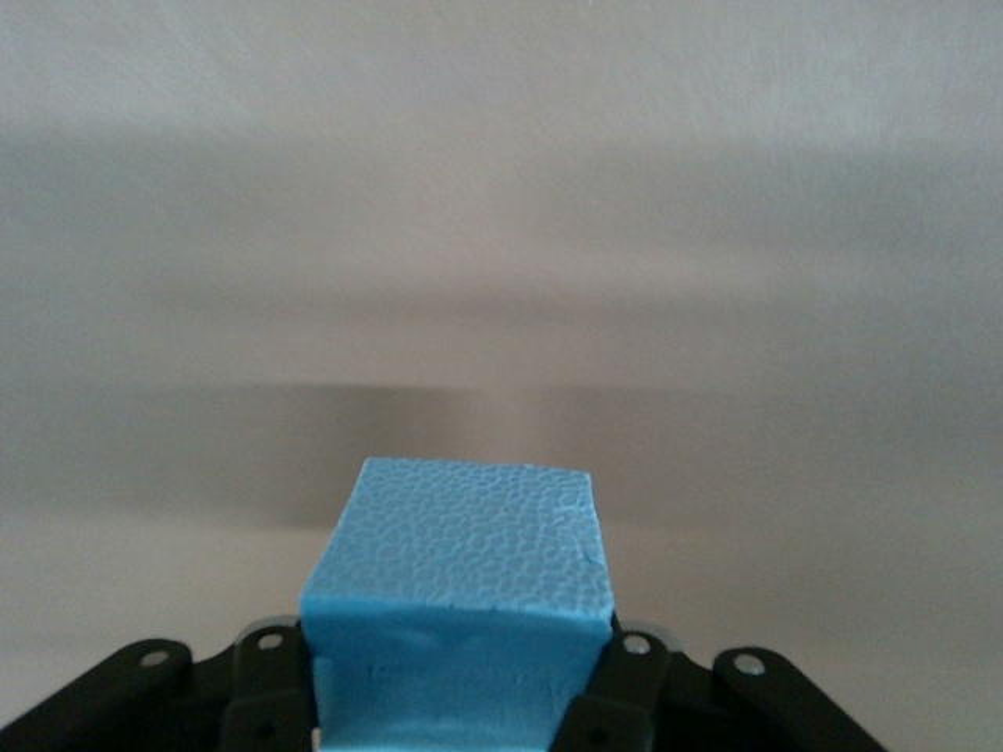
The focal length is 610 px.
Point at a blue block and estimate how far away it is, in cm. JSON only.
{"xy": [458, 599], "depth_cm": 11.1}
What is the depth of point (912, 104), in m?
0.191
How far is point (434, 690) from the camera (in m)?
0.115
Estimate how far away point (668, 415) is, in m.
0.232
